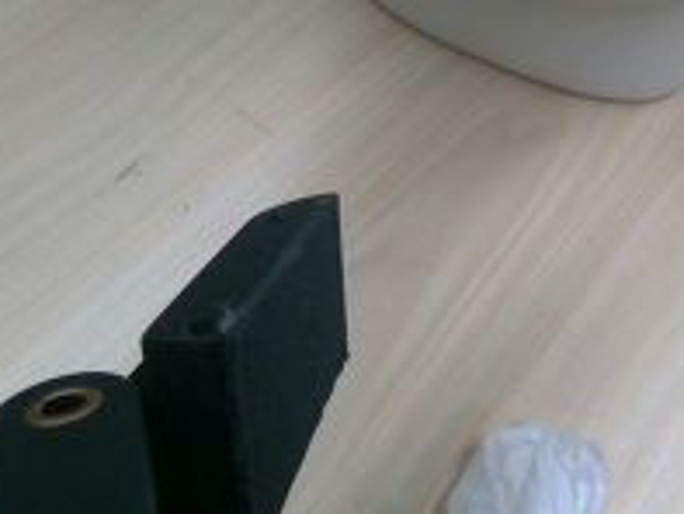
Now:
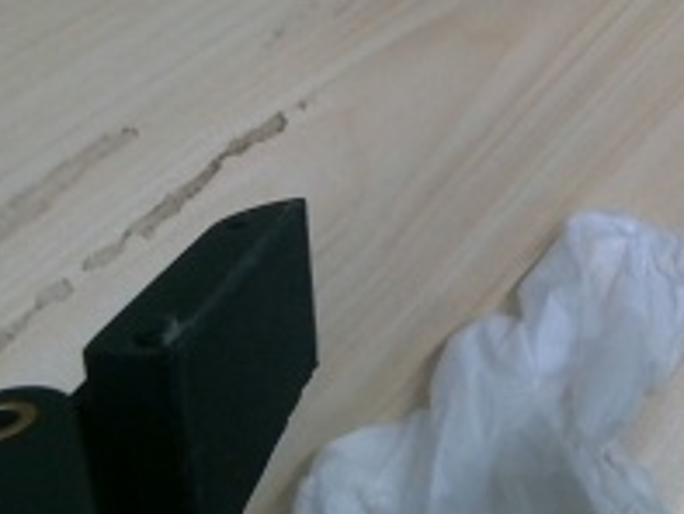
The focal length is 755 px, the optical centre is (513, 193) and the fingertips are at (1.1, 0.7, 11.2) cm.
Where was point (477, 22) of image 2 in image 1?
[403, 251]
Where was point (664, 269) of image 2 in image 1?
[566, 466]
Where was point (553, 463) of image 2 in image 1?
out of view
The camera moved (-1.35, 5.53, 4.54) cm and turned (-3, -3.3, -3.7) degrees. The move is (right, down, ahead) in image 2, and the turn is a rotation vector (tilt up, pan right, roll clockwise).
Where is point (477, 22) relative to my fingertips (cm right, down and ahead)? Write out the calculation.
Match in image 1: (403, 251)
Lens distortion: small
Corrected for the turn = (403, 251) rotated by (3, 3.3, 3.7) degrees = (445, 205)
Shift in y = 205 - 22 = 183 px
Pixels from centre = 205 - 193 = 12 px
Depth = (focal length * move down - pixels from centre * move ahead) / shift = (755 * 5.53 - 12 * 4.54) / 183 = (4175.15 - 54.48) / 183 = 4120.67 / 183 = 22.5 cm
Right of the camera = (x - centre x) * depth / focal length = (477 - 513) * 22.5 / 755 = -1.1 cm
Down from the camera = (y - centre y) * depth / focal length = (22 - 193) * 22.5 / 755 = -5.1 cm
From the fingertips = (right, down, depth) - fingertips = (-1.1, -5.1, 22.5) - (1.1, 0.7, 11.2) = (-2.2, -5.8, 11.3) cm
Between the fingers? no
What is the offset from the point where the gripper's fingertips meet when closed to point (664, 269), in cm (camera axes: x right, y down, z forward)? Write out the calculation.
Match in image 1: (566, 466)
Lens distortion: small
Corrected for the turn = (566, 466) rotated by (3, 3.3, 3.7) degrees = (592, 428)
Shift in y = 428 - 269 = 159 px
Pixels from centre = 428 - 193 = 235 px
Depth = (focal length * move down - pixels from centre * move ahead) / shift = (755 * 5.53 - 235 * 4.54) / 159 = (4175.15 - 1066.9) / 159 = 3108.25 / 159 = 19.5 cm
Right of the camera = (x - centre x) * depth / focal length = (664 - 513) * 19.5 / 755 = 3.9 cm
Down from the camera = (y - centre y) * depth / focal length = (269 - 193) * 19.5 / 755 = 2.0 cm
From the fingertips = (right, down, depth) - fingertips = (3.9, 2.0, 19.5) - (1.1, 0.7, 11.2) = (2.8, 1.3, 8.3) cm
Between the fingers? no
